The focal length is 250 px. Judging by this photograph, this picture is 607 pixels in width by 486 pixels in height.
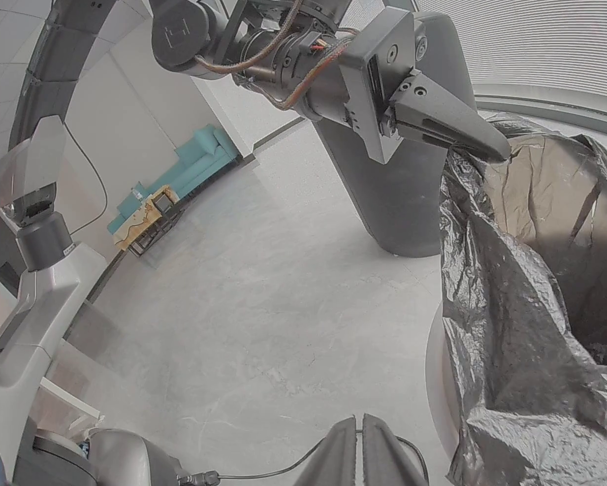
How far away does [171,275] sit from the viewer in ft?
5.03

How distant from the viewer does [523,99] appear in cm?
81.4

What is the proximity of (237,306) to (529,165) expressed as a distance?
815 mm

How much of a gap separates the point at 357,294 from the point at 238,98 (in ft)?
11.74

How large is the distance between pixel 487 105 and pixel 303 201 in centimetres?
102.0

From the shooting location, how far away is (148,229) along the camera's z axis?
3096 mm

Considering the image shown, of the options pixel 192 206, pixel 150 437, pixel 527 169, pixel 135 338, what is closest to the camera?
pixel 527 169

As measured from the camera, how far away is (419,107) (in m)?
0.13

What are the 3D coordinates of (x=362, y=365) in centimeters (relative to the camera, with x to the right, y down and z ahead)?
(9.9, 21.6, 40.8)

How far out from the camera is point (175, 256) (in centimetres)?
179.4

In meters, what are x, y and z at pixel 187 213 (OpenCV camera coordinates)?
(-1.405, -0.376, 3.043)

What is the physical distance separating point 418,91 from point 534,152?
78mm

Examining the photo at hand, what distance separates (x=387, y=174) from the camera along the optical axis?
42.9cm

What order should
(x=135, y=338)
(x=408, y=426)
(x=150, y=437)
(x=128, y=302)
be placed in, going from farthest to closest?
(x=128, y=302) > (x=135, y=338) > (x=150, y=437) > (x=408, y=426)

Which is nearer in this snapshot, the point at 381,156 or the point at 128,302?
the point at 381,156

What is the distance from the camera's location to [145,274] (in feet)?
6.60

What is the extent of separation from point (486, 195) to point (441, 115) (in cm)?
5.2

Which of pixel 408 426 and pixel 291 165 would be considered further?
pixel 291 165

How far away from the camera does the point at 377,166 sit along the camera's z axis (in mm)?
430

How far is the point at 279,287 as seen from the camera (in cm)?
74.5

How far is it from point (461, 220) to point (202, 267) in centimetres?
130.8

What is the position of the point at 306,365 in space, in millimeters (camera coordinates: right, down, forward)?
(0, 244, 477)
